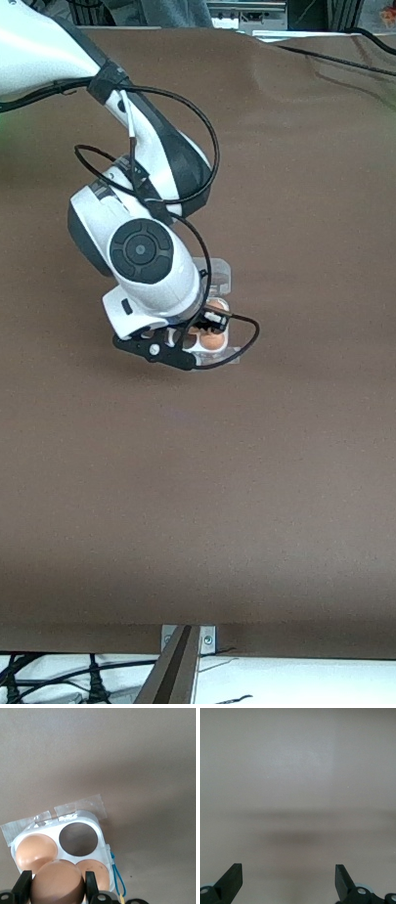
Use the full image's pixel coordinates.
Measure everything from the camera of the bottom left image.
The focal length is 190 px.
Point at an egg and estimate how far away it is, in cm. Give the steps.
Position in the image: (57, 889)
Opposite edges: (33, 878), (81, 902)
Size in the image = √((81 - 33)² + (902 - 878)²) = 54 px
True size ≈ 4.0 cm
Distance = focal length · true size / size in the image = 190 · 4.0 / 54 = 14.1 cm
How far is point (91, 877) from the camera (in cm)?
14.4
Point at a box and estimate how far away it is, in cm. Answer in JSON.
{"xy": [60, 836], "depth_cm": 20.7}
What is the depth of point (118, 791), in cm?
21.5
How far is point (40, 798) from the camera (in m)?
0.225
